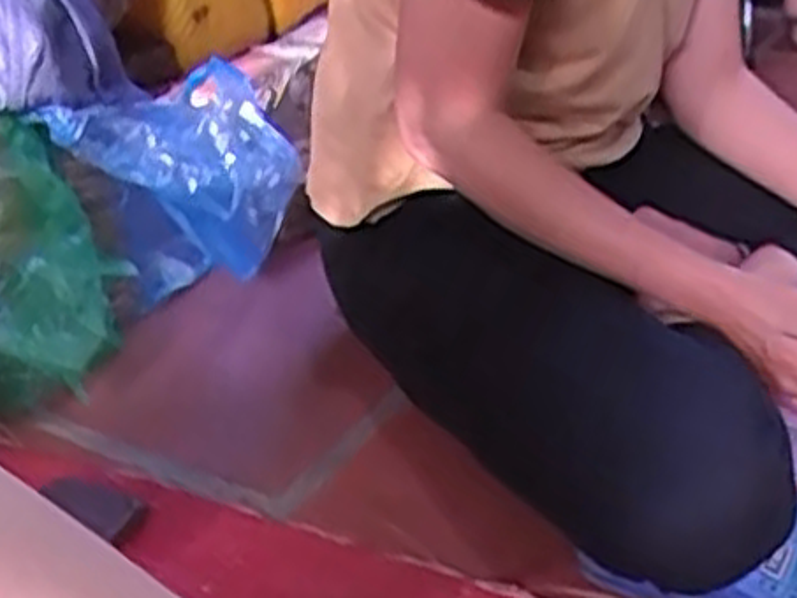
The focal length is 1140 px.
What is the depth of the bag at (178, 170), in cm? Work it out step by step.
Endpoints: (90, 219), (298, 150)
Actual size ≈ 19.4 cm
Apparent size = sqrt((298 - 90)^2 + (219 - 150)^2) = 219 px
Depth = focal length * actual size / apparent size = 1140 * 19.4 / 219 = 101.0 cm
